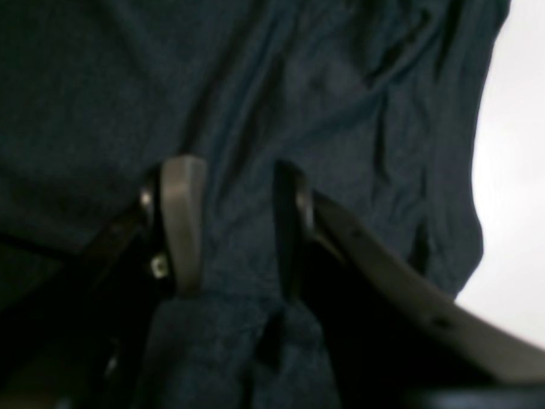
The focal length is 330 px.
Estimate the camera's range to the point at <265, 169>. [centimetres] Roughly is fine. 16
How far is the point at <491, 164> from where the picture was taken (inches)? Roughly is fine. 8
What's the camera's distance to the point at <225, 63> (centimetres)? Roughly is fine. 16
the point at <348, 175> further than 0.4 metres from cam No.
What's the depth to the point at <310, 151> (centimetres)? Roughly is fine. 17
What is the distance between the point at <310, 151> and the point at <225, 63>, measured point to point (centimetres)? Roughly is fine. 6
